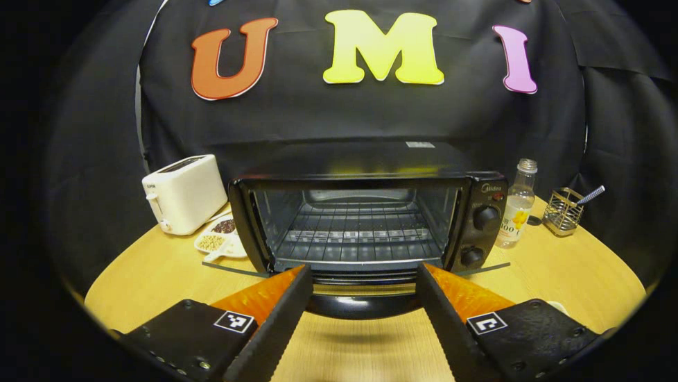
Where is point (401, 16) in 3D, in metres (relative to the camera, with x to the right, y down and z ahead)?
(0.154, -0.561, 0.422)

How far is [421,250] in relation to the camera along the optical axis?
30.5 cm

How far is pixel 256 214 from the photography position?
26.2cm

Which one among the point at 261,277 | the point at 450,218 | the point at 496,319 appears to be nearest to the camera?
the point at 496,319

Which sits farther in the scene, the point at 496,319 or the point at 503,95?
the point at 503,95

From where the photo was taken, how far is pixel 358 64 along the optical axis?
49.5cm

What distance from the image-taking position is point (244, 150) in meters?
0.590

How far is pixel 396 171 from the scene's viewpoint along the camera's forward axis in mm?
224

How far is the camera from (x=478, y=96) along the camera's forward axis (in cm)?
47.7

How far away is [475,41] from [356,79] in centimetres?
39.6

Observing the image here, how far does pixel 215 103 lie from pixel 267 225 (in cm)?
50.3

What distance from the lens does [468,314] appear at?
0.243 feet

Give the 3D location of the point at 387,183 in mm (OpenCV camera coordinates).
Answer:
(48, -8, 217)

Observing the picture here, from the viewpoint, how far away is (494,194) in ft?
0.660

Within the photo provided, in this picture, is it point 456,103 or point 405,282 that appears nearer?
point 405,282

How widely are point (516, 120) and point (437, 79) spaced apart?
0.299 metres

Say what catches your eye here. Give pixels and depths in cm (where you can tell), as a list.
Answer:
- boxy cream toaster [184,193]: 39.7 cm
- wire holder [564,212]
- clear bottle [517,203]
- door [358,301]

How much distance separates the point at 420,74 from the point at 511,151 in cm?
40.0
